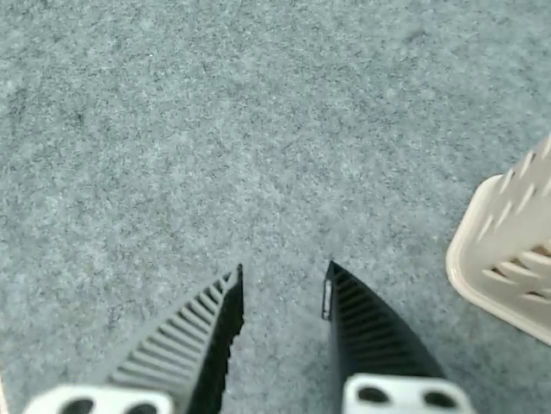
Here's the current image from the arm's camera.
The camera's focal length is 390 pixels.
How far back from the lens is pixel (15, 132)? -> ~22.9cm.
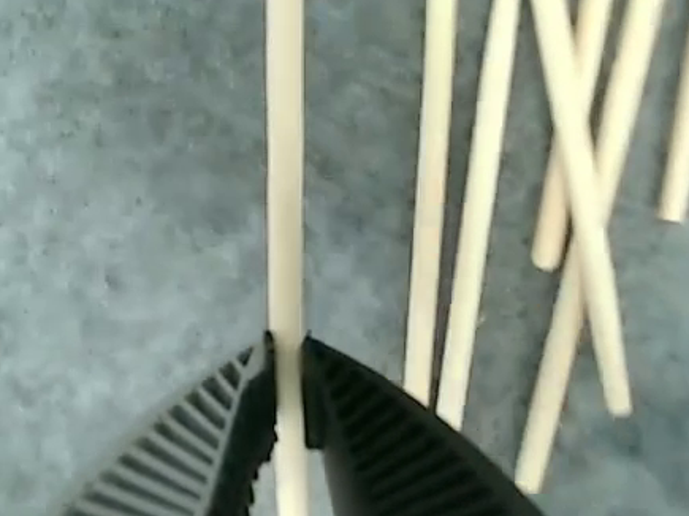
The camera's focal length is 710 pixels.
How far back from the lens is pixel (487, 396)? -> ~15.8cm.
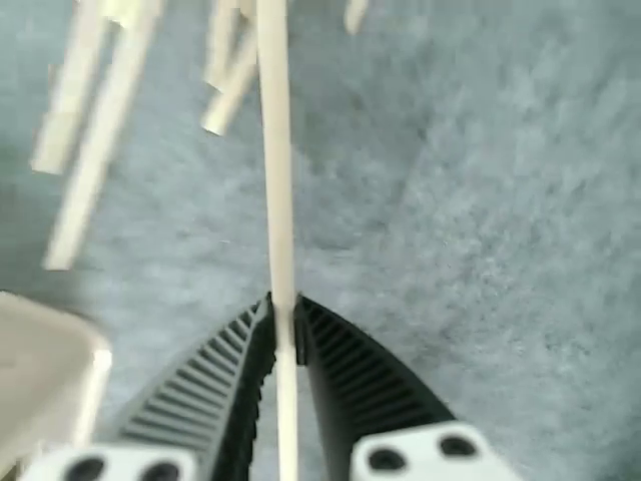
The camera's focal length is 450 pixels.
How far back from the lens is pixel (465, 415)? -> ~23.2cm.
